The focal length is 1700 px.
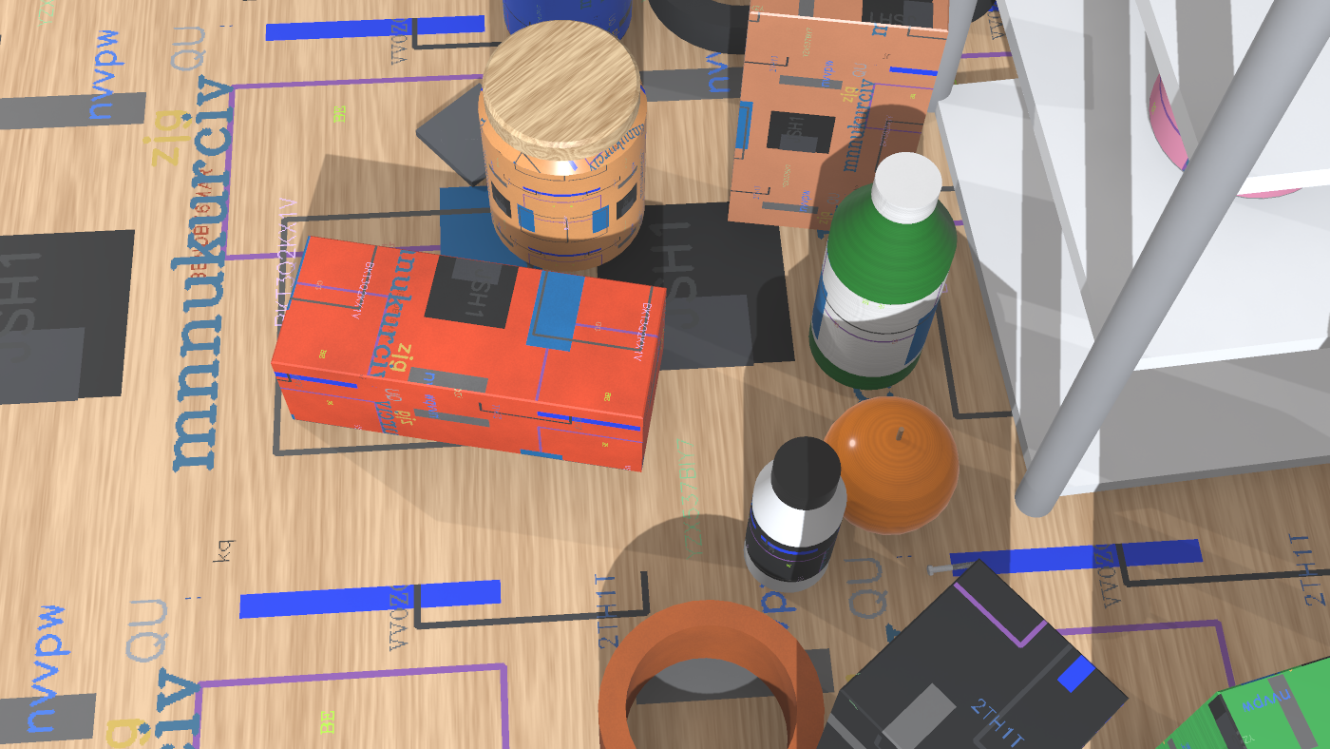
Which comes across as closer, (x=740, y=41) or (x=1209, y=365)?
(x=1209, y=365)

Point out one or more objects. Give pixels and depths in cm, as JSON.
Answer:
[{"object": "bolt", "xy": [948, 567], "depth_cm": 83.2}]

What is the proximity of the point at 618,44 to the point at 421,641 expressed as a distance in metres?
0.304

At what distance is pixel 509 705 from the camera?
79.9cm

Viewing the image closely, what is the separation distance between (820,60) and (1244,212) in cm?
20.3

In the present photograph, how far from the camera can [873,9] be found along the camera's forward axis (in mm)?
770

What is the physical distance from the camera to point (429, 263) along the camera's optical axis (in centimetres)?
83.4

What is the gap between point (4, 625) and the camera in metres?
0.810

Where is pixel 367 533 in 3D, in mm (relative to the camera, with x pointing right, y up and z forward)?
(-147, -78, 836)

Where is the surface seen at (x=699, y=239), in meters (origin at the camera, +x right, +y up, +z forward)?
(0.019, 0.073, 0.918)

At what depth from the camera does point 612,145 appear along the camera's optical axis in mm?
819

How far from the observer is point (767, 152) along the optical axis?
86.3cm

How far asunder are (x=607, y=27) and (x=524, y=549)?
305 mm

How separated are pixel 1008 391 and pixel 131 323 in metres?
0.457

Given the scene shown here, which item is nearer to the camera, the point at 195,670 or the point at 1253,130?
the point at 1253,130

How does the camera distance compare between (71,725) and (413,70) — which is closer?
(71,725)

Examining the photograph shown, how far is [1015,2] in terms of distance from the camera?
809 millimetres

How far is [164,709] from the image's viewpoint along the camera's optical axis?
79.4 centimetres
